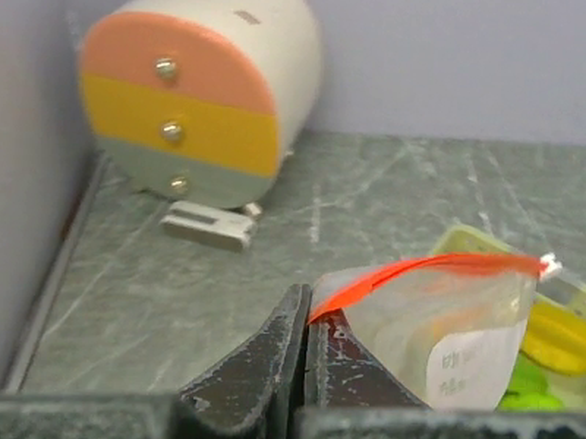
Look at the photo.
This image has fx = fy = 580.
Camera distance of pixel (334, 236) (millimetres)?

That's 704 millimetres.

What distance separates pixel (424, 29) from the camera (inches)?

Approximately 28.8 inches.

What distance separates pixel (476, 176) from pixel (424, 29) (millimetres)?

Roughly 215 millimetres in a straight line.

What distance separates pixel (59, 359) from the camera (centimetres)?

Around 57.8 centimetres.

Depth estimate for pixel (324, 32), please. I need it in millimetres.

Somewhere near 741 millimetres.

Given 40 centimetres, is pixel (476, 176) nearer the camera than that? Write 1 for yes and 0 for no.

0

